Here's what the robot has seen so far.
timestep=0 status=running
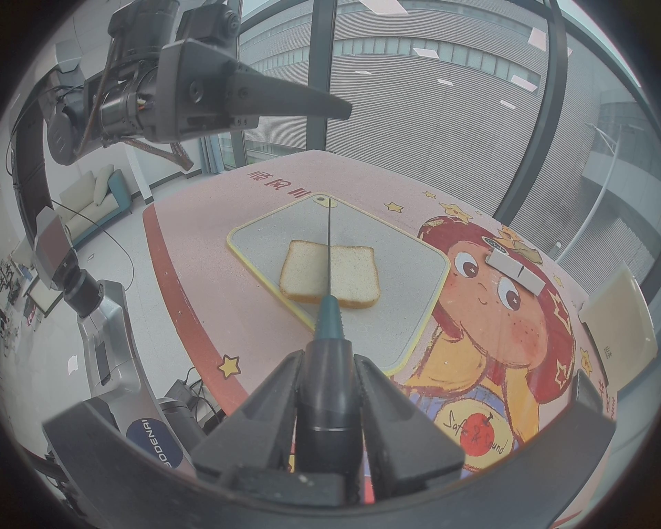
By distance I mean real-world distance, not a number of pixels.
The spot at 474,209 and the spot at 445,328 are 39.6 cm apart.
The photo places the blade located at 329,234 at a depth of 22.9 cm.
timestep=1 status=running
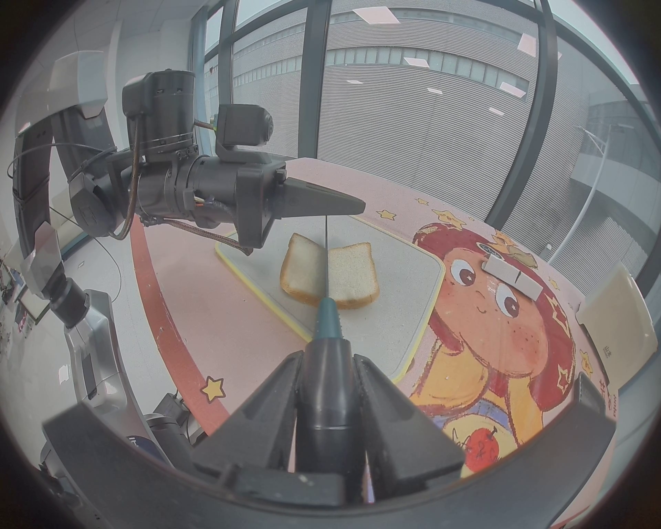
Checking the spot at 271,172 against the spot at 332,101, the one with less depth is the spot at 271,172.
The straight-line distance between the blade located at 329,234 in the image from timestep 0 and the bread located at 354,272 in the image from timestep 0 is 7.5 cm.
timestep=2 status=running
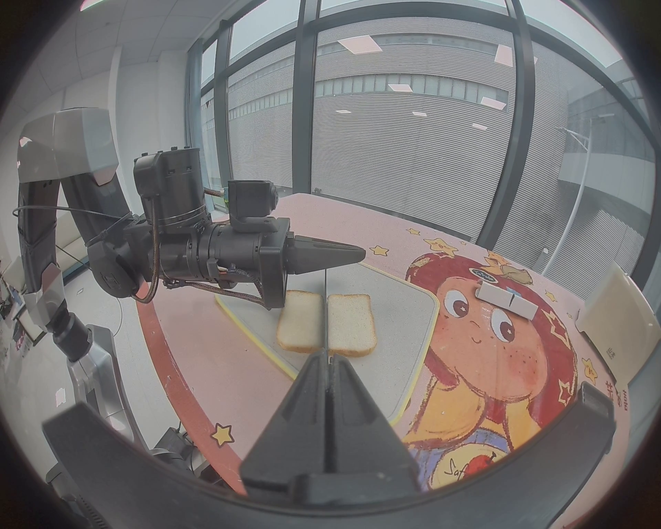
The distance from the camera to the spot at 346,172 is 128.5 cm.
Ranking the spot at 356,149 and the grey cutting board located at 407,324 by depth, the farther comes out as the spot at 356,149.
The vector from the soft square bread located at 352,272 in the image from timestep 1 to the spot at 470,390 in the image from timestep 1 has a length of 15.6 cm.
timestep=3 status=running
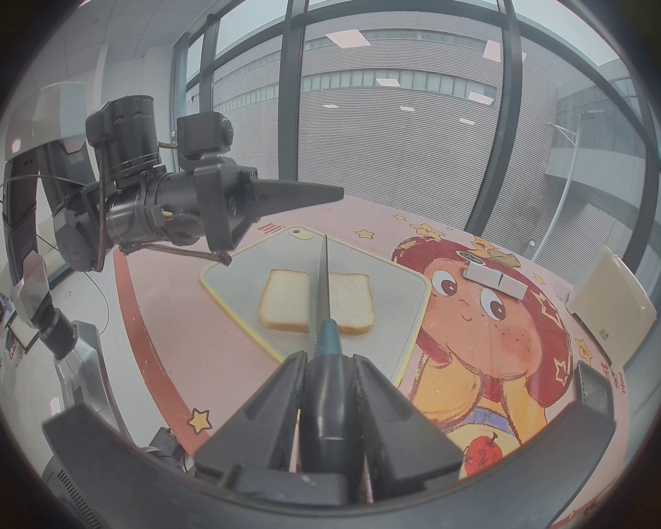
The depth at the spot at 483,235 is 86.8 cm.
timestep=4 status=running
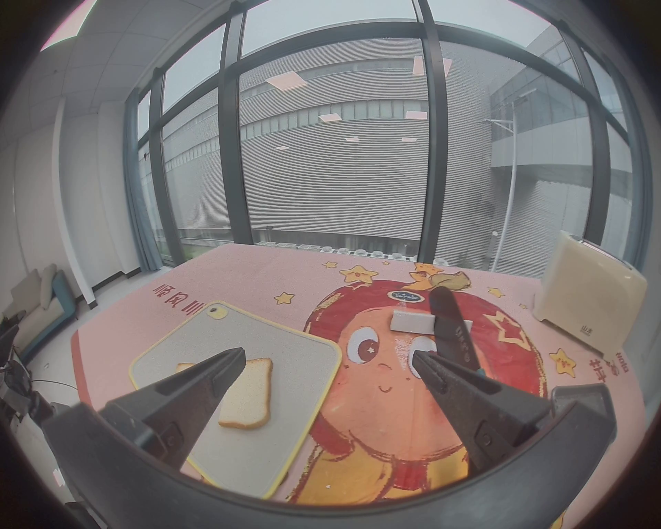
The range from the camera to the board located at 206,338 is 22.0 cm.
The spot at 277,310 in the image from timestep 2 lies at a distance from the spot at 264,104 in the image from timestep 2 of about 206.5 cm.
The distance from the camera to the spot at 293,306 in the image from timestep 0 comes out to 16.3 cm.
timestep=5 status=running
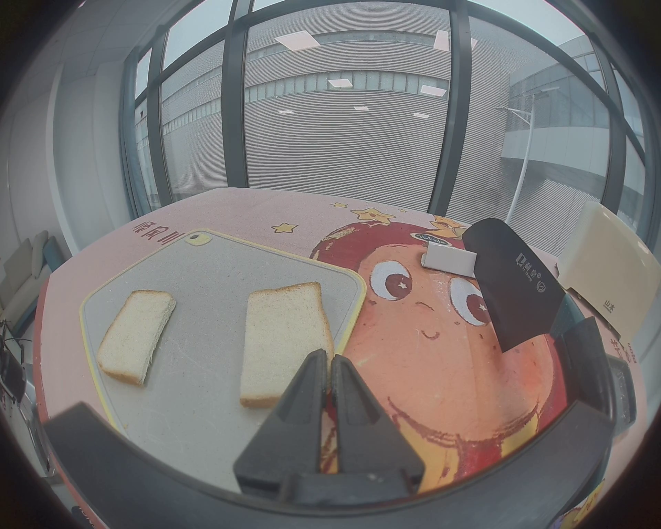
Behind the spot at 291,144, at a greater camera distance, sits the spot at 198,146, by 19.7 cm.
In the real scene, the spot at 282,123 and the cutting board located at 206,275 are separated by 131.8 cm, point to point.
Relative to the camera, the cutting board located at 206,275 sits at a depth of 15.2 cm.
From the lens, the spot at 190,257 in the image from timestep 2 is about 13.2 cm away.
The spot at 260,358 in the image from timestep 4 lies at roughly 19.8 cm from the camera.
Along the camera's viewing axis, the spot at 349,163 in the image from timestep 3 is 120.1 cm out.
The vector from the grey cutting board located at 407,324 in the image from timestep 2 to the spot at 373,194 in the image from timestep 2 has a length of 123.6 cm.
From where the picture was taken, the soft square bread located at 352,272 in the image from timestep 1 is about 17.1 cm away.
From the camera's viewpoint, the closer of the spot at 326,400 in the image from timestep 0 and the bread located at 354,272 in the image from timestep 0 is the spot at 326,400 in the image from timestep 0.
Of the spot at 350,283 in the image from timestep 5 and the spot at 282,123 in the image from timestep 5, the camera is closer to the spot at 350,283 in the image from timestep 5.
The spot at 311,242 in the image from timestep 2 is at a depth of 17.0 cm.
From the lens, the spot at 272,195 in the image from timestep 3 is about 13.1 cm away.
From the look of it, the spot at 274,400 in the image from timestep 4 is 15.1 cm from the camera.
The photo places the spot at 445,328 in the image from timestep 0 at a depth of 15.6 cm.
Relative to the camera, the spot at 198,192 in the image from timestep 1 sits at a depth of 11.9 cm.
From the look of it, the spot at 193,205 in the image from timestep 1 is 12.1 cm from the camera.
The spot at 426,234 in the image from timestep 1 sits 28.3 cm from the camera.
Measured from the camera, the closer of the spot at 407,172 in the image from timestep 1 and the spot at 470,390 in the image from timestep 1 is the spot at 470,390 in the image from timestep 1.
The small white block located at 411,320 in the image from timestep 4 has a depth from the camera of 22.7 cm.
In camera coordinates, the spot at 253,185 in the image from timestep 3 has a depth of 12.4 cm.
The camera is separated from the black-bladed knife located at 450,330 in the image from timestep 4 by 17.2 cm.
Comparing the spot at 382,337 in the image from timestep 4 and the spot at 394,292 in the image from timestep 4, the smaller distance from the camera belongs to the spot at 382,337 in the image from timestep 4.
